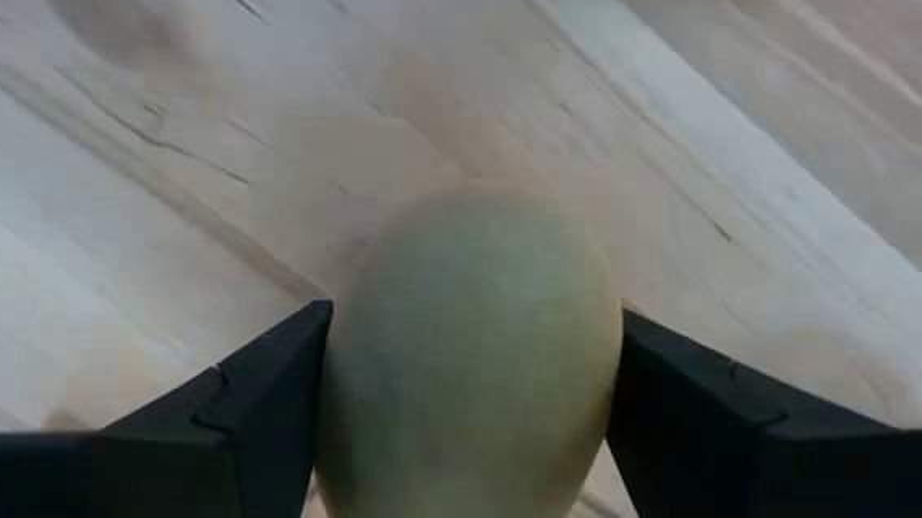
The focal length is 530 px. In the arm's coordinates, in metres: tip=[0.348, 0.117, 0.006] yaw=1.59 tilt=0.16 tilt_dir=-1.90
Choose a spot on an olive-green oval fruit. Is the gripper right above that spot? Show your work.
Olive-green oval fruit: pixel (467, 347)
Going straight down, the gripper lands at: (464, 315)
Gap right in the image: about 0.001 m
Gap up in the image: about 0.011 m, ignoring height (the point only appears below the landing spot because of the viewpoint)
Image right, in the arm's axes = (cos(yaw), sin(yaw)) = (cos(1.59), sin(1.59)) = (-0.019, 1.000)
Image up, in the arm's axes = (-sin(yaw), cos(yaw)) = (-1.000, -0.019)
Move = gap right * image right + gap up * image up = 0.001 * (-0.019, 1.000) + 0.011 * (-1.000, -0.019) = (-0.011, 0.001) m
New position = tip + move = (0.348, 0.117) + (-0.011, 0.001) = (0.337, 0.118) m
Length of the move = sqrt((-0.011)^2 + 0.001^2) = 0.011 m
Lined up (within 0.02 m)? 0.011 < 0.02, so yes
